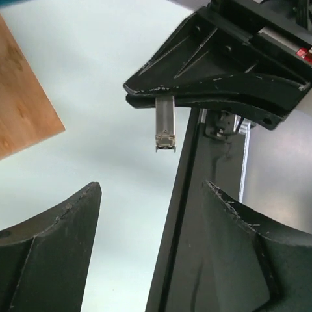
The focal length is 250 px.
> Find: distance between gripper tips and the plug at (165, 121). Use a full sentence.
The separation between the fingertips and the plug at (165, 121) measures 0.057 m.
